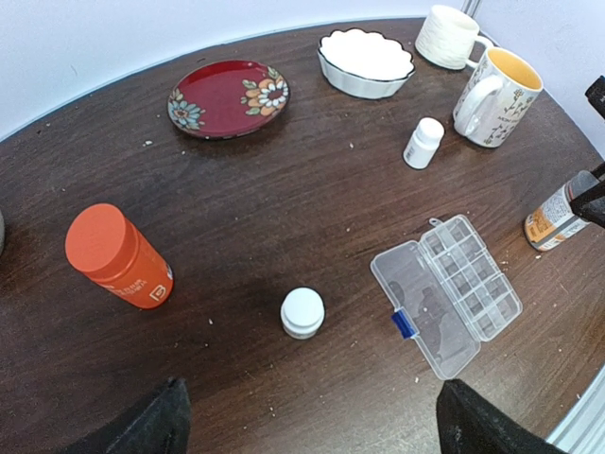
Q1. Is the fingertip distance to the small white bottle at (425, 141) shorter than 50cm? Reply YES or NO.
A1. YES

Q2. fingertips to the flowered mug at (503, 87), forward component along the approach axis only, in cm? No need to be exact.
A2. 28cm in the pointing direction.

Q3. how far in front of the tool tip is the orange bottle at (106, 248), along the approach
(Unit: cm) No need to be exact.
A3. 10cm forward.

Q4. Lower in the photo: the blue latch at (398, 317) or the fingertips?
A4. The fingertips are lower in the photo.

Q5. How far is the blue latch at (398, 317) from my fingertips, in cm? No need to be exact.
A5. approx 18cm

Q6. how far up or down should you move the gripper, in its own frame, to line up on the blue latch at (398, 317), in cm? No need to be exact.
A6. The gripper should go 8cm down.

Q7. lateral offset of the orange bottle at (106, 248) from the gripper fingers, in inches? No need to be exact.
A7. From here, 5in to the left.

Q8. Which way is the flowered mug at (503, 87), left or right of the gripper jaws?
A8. Right, I think.

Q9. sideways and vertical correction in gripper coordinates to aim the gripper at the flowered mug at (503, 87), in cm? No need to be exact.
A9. Shift 22cm to the right and 12cm up.

